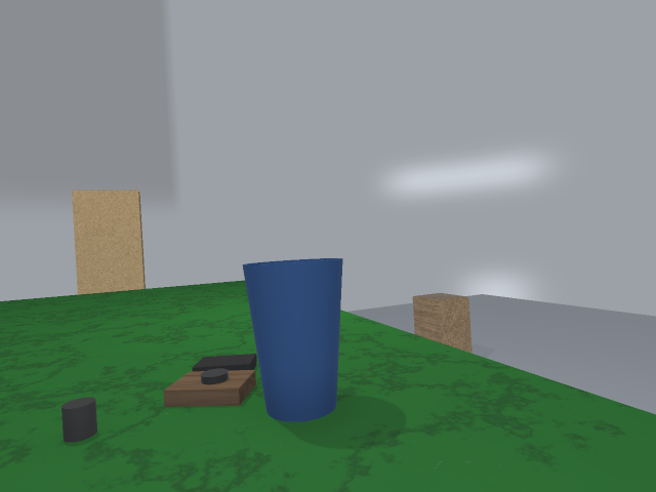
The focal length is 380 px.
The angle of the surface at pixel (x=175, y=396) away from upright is 0 deg.
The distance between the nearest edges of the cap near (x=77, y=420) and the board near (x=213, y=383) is 1.9 in.
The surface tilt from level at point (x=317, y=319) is 84 deg.
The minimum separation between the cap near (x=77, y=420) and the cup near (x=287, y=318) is 4.5 in.
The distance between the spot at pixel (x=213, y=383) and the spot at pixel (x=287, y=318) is 4.2 in.
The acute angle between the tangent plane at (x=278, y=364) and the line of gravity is 6 deg.
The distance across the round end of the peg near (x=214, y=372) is 0.9 in.
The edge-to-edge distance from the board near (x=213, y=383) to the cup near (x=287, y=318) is 0.9 in.
